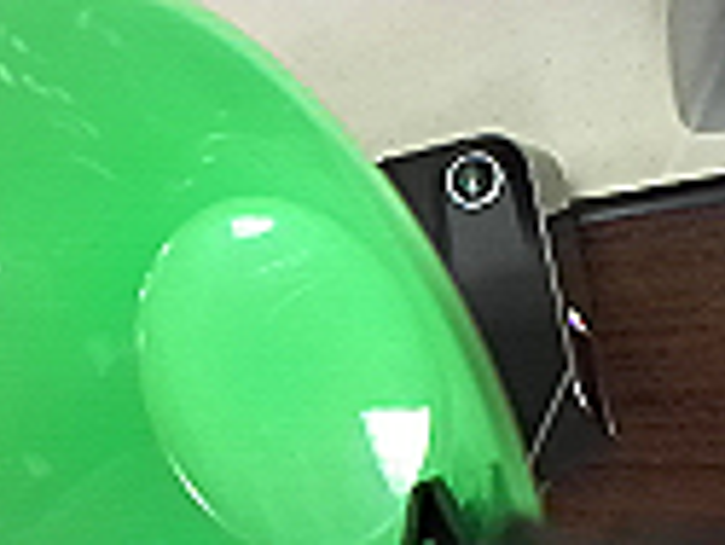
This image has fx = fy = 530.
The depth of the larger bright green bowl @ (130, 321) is 0.191 m.
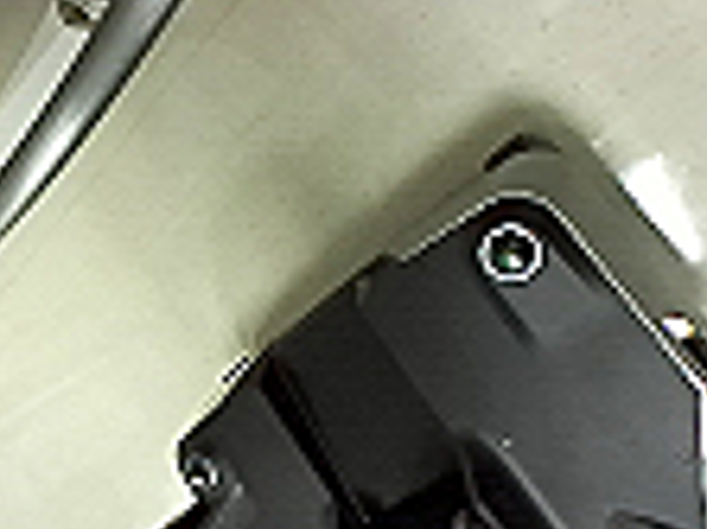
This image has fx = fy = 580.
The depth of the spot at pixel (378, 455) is 0.700 m.
